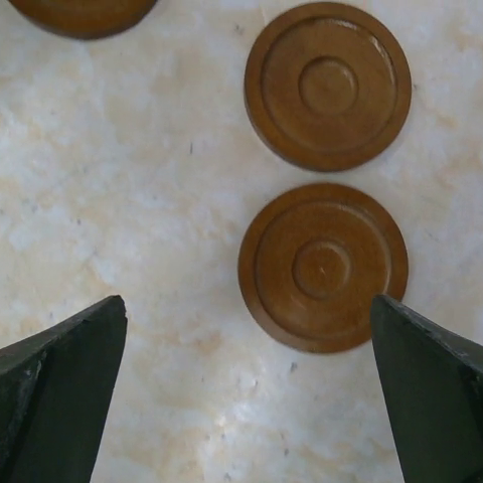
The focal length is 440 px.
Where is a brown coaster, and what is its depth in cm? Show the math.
Location: (328, 85)
Edge pixels: (245, 86), (411, 86)
Span in the image = 411 - 245 = 166 px
True span ~ 10.9 cm
Depth = focal length * true span / span in the image = 440 * 10.9 / 166 = 28.9 cm
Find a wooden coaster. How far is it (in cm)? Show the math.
Location: (322, 259)
Edge pixels: (270, 333), (373, 199)
Span in the image = sqrt((373 - 270)**2 + (333 - 199)**2) = 169 px
True span ~ 10.8 cm
Depth = focal length * true span / span in the image = 440 * 10.8 / 169 = 28.1 cm
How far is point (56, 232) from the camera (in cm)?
27.1
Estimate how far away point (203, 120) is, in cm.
28.1
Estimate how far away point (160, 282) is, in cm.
27.8
